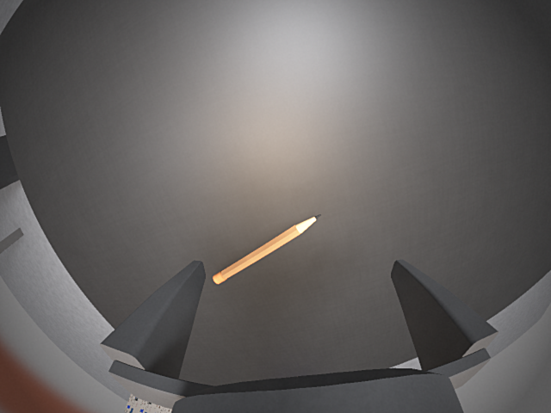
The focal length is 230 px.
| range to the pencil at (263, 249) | 0.213 m |
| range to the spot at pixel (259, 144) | 0.183 m |
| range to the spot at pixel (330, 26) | 0.141 m |
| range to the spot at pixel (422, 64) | 0.148 m |
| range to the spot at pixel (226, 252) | 0.226 m |
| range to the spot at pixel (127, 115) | 0.170 m |
